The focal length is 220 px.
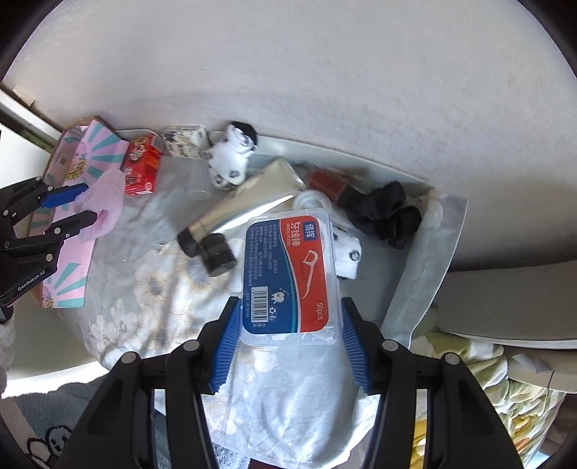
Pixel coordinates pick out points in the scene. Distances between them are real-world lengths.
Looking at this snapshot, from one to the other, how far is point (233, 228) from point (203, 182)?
7.2 centimetres

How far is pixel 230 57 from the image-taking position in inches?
4.72

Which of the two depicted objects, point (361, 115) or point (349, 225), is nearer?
point (361, 115)

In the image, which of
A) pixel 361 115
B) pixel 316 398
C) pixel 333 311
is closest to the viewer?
pixel 333 311

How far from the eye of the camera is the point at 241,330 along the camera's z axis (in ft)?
0.341

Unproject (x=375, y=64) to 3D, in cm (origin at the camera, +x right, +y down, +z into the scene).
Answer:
(5.5, -11.2, 9.7)

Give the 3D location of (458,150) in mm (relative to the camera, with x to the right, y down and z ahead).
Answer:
(141, -76, 131)

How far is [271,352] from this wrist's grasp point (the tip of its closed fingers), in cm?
12.3

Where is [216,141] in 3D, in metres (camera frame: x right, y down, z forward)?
(-0.086, -0.124, 0.240)

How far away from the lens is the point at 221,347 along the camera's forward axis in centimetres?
7.6

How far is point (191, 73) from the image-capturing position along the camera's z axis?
0.458 feet

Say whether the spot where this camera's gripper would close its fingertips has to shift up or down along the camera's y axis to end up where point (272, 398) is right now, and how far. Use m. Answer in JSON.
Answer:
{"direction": "down", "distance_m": 0.142}

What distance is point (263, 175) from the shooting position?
245 millimetres

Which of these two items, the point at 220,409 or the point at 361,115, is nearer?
the point at 361,115

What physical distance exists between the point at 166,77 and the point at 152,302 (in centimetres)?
26.7

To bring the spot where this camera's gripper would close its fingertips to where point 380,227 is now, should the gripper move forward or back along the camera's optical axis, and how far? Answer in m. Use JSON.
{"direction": "forward", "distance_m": 0.078}

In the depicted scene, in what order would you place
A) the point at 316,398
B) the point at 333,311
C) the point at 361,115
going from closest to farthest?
the point at 333,311 → the point at 361,115 → the point at 316,398

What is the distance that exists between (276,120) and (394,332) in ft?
0.751

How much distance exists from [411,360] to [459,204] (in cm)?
17.9

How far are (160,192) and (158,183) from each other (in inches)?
0.70

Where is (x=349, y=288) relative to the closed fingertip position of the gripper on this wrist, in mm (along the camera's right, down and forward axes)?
(63, 11, 92)

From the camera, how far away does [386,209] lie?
189 mm

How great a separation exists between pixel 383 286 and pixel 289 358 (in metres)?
0.127

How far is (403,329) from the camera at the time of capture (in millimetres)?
170

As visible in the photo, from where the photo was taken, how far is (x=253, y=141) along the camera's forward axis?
21.7 cm

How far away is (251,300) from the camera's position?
107mm

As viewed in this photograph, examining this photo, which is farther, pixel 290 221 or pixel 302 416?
pixel 302 416
